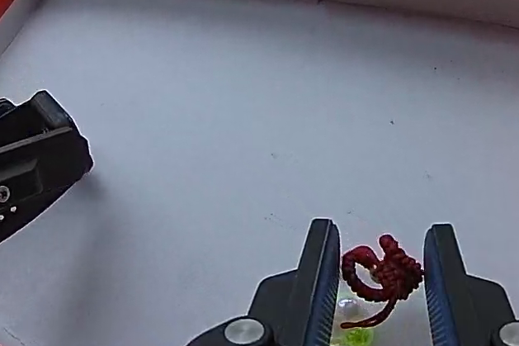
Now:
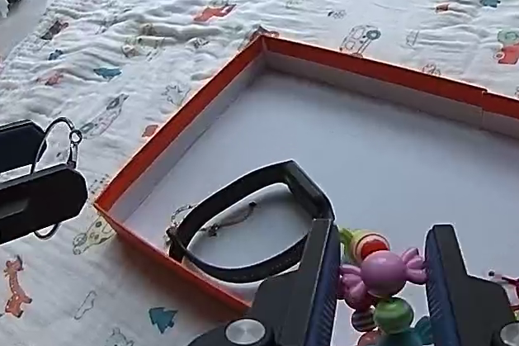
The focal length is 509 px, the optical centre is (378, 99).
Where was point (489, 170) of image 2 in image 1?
[329, 64]
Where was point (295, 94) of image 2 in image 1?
[83, 5]
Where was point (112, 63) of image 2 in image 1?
out of view
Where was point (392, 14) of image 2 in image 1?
out of view
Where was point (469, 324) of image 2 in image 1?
on the gripper
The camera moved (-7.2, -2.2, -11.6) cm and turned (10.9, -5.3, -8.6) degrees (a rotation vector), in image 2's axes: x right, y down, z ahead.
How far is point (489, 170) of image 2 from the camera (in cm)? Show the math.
Match in image 1: (329, 64)
Lens distortion: small
With the camera's turn undone = (329, 64) rotated by (-10.9, 5.3, 8.6) degrees = (375, 157)
Parallax in x = 375 − 489 = -114 px
Pixels from centre = 375 − 378 = -3 px
Depth = (focal length × move right − pixels from centre × move ahead) ÷ parallax = (509 × (-7.2) − (-3) × (-11.6)) ÷ (-114) = (-3664.8 − 34.8) ÷ (-114) = -3699.6 ÷ (-114) = 32.5 cm
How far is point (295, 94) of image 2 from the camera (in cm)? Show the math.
Match in image 1: (83, 5)
Lens distortion: too large to triangulate
Depth ≈ 38.6 cm
